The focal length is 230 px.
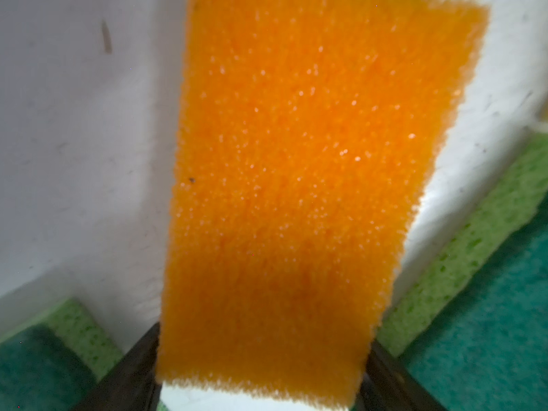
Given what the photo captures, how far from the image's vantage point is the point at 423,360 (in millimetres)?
83

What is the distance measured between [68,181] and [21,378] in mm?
66

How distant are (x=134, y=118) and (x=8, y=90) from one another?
4.0 centimetres

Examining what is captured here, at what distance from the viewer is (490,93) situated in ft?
0.257

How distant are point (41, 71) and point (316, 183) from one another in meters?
0.090

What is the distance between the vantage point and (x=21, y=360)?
72mm

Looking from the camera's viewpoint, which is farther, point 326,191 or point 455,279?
point 455,279

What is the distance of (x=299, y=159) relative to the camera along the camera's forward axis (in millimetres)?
60

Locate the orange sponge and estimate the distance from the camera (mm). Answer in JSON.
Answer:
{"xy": [283, 178], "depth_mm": 61}

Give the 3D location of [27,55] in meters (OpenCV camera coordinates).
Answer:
(-0.076, -0.043, 0.064)

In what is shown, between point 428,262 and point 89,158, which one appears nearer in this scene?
point 89,158

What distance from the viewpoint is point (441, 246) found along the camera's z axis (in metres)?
0.093

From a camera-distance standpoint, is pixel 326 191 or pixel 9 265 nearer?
pixel 326 191

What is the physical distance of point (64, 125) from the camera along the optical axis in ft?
0.232

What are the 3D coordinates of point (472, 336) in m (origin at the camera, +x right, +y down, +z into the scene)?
(0.063, 0.039, 0.080)

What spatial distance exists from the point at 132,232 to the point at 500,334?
0.128 m

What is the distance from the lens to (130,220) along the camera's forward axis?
0.082 meters

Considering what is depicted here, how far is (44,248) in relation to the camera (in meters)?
0.082
